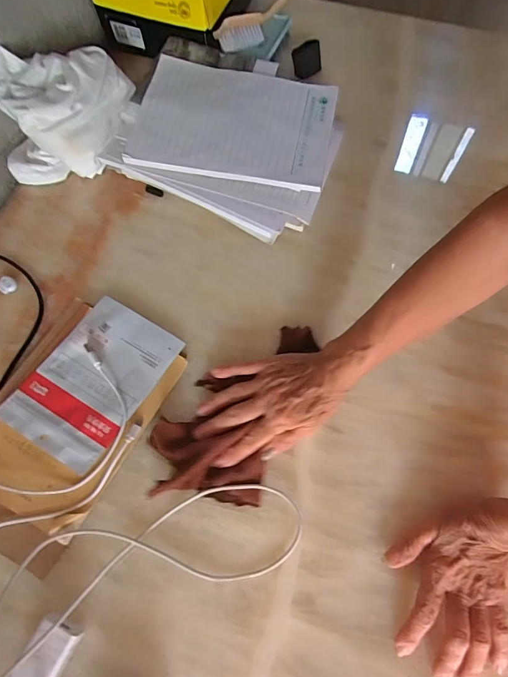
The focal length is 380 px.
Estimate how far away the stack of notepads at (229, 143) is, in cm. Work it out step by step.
Opposite edges: (130, 104), (321, 195)
Actual size ≈ 30.1 cm
Apparent size = √((321 − 130)² + (195 − 104)²) = 212 px
Depth = focal length × actual size ÷ apparent size = 380 × 30.1 ÷ 212 = 54.0 cm
